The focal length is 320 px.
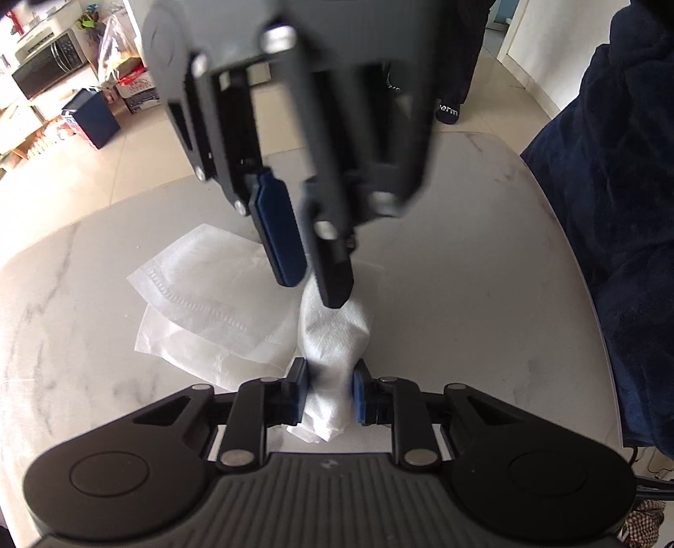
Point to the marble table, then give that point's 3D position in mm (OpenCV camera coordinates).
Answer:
(464, 274), at (84, -11, 182)

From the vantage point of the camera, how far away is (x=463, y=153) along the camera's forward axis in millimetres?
218

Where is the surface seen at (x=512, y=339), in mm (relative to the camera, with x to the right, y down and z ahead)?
(113, 29, 168)

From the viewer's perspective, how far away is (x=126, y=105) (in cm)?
143.0

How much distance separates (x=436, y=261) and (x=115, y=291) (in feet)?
0.698

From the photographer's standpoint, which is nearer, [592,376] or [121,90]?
[592,376]

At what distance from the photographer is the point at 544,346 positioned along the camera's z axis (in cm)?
16.6

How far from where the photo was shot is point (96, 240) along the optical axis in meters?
0.191

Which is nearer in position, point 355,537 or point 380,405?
point 355,537

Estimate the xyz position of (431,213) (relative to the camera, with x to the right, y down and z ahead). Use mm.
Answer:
(68, -53, 197)

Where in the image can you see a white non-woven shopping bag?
(211, 304)

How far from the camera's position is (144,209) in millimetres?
199

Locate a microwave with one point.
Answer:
[46,59]

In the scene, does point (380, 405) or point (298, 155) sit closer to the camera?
point (380, 405)

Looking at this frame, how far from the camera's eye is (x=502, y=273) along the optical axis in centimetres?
18.3

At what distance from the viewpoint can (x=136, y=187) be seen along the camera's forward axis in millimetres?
1190

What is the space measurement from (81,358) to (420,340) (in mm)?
221

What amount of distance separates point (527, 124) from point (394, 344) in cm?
189.9

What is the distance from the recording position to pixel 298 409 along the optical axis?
0.327 feet

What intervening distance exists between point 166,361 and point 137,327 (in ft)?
0.104
